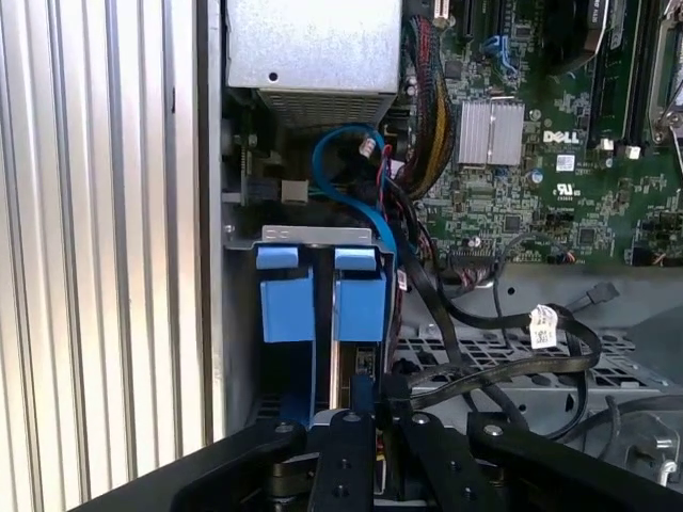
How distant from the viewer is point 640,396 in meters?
0.242

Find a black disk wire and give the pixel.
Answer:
[502, 368]

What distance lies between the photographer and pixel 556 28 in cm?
25.2

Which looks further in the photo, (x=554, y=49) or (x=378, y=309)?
(x=554, y=49)

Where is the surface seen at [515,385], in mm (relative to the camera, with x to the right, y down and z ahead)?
(103, 74, 248)

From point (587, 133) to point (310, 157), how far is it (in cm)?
20.5

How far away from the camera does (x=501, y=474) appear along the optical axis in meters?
0.098

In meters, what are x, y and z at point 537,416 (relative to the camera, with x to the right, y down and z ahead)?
(0.114, 0.091, 0.245)

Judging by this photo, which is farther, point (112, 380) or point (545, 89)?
point (112, 380)

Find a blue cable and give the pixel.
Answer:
(318, 162)

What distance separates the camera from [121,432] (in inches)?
13.71

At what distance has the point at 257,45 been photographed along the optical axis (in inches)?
5.84

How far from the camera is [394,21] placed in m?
0.149

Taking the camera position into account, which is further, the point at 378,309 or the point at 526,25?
the point at 526,25

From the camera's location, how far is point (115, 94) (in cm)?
30.9

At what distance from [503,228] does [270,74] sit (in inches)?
8.54

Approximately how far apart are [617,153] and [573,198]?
0.132 feet

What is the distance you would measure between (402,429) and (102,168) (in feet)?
1.007

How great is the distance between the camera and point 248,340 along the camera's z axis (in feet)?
0.748
